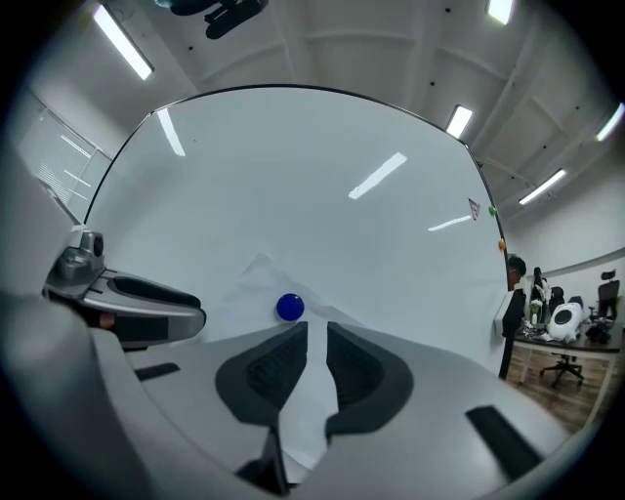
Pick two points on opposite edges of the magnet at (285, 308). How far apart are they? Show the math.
Physical size ≈ 3.2 cm
Edge pixels: (274, 308), (304, 308)
Apparent size = 304 − 274 = 30 px
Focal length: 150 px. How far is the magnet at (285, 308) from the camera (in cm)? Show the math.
Distance = focal length × physical size ÷ apparent size = 150 × 3.2 ÷ 30 = 16.0 cm
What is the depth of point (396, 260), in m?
0.191
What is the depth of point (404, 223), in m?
0.206
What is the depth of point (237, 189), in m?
0.199
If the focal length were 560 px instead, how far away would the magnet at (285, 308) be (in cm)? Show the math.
Distance = focal length × physical size ÷ apparent size = 560 × 3.2 ÷ 30 = 59.7 cm
